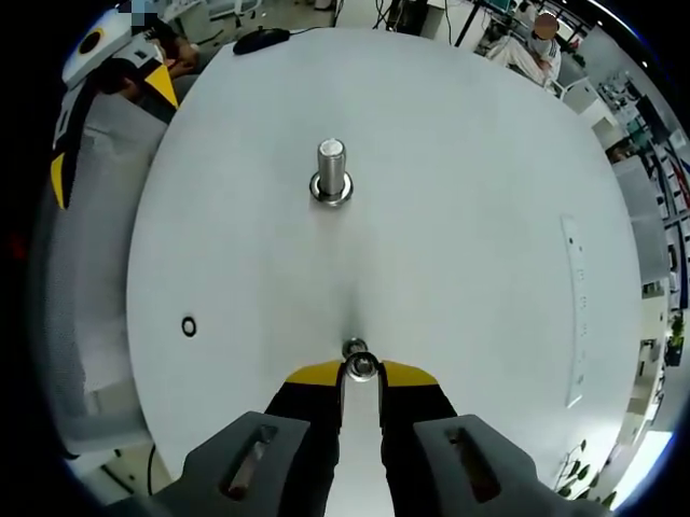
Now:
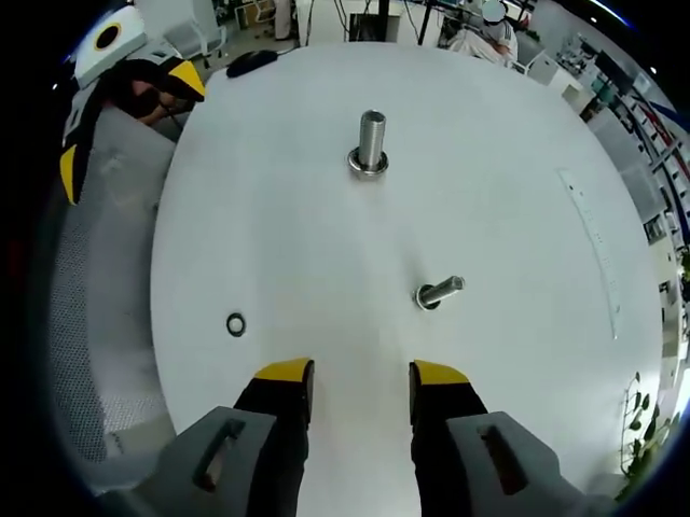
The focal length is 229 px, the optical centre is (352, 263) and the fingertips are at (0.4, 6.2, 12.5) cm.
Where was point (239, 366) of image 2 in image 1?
[193, 363]
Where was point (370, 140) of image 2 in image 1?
[329, 171]
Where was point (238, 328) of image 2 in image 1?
[190, 330]
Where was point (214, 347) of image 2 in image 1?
[172, 343]
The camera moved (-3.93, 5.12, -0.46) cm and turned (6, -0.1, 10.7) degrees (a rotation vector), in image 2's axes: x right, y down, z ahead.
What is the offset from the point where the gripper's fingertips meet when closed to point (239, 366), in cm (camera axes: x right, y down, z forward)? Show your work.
Same point in image 1: (193, 363)
Lens distortion: too large to triangulate
Depth ≈ 14.7 cm
Right of the camera ≈ -8.7 cm
Down from the camera ≈ 7.9 cm
From the fingertips = (right, down, depth) − fingertips = (-8.7, 7.9, 14.7) − (0.4, 6.2, 12.5) = (-9.1, 1.7, 2.2) cm
Between the fingers? no
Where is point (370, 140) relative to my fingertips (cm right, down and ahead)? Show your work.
Same point in image 1: (329, 171)
Lens distortion: too large to triangulate
Depth ≈ 15.8 cm
Right of the camera ≈ 1.3 cm
Down from the camera ≈ -9.4 cm
From the fingertips = (right, down, depth) − fingertips = (1.3, -9.4, 15.8) − (0.4, 6.2, 12.5) = (0.9, -15.6, 3.3) cm
Between the fingers? no
